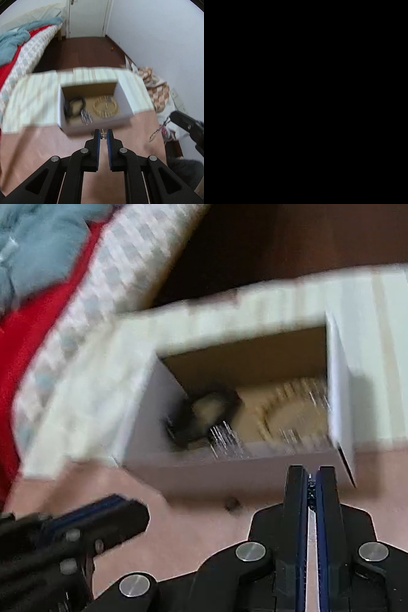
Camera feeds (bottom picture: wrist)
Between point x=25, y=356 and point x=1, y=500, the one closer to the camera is point x=25, y=356.
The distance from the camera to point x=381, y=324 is 34 cm.
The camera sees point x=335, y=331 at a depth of 27 cm.
